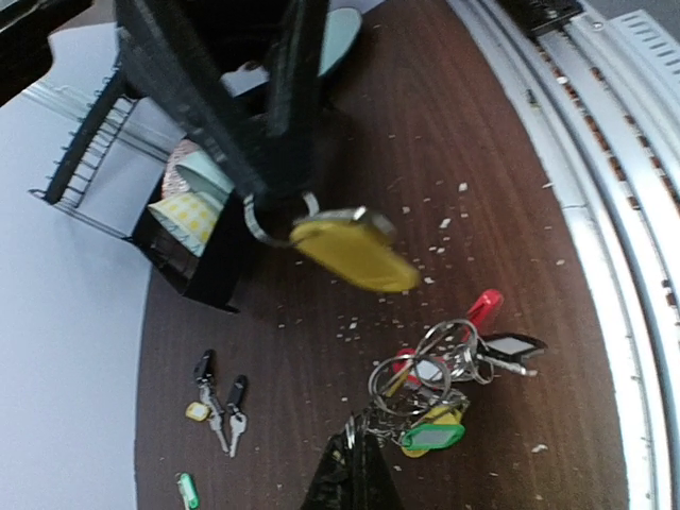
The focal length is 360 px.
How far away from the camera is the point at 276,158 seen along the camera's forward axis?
0.270ft

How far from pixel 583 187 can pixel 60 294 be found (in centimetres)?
75.5

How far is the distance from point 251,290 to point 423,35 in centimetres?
36.6

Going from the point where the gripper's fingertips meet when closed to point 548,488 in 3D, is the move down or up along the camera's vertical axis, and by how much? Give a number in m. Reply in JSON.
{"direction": "down", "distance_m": 0.080}

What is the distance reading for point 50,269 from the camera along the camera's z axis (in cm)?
49.6

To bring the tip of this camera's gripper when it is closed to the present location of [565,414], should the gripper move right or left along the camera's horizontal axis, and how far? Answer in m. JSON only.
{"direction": "right", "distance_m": 0.127}

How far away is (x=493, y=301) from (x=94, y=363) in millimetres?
659

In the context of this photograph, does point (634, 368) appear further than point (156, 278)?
No

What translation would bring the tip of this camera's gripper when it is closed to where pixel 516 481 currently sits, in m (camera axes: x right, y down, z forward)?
(0.101, 0.080, 0.083)

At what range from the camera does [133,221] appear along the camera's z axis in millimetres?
668

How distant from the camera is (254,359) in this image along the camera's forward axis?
364 millimetres

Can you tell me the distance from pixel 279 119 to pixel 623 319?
211 mm

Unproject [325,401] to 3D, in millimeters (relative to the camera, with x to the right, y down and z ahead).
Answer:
(-21, 115, 288)

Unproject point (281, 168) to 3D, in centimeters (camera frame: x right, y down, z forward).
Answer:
(-1.7, -2.3, 8.3)

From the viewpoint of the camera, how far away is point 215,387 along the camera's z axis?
39.5cm

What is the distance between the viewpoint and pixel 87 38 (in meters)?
0.461

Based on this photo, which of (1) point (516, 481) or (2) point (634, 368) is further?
(1) point (516, 481)

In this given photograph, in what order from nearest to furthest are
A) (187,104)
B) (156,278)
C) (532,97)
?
(187,104), (532,97), (156,278)

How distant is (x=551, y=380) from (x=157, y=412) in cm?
54.2

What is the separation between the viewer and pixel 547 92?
243 mm

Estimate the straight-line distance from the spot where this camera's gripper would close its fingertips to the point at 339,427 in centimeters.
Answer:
19.4

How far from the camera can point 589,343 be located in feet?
0.585

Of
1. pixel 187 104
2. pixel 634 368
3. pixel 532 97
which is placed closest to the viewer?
pixel 187 104

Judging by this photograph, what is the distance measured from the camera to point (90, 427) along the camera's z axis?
46.7cm

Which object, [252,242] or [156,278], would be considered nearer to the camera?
[252,242]

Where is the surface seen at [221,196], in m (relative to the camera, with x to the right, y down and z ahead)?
(-0.142, -0.077, 0.371)

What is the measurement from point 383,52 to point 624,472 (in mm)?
478
